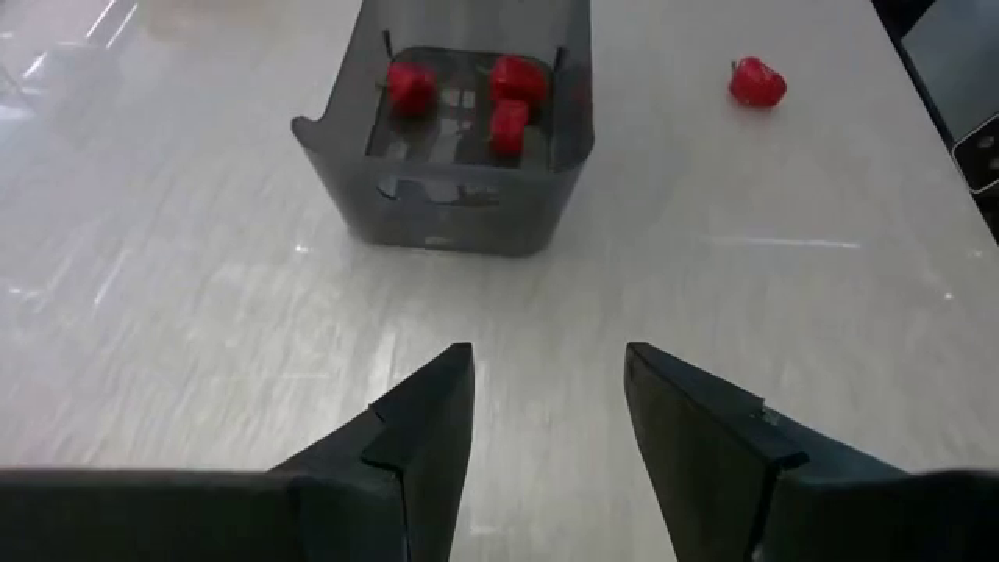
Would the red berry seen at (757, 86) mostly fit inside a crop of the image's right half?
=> Yes
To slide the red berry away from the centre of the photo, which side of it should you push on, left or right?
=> Left
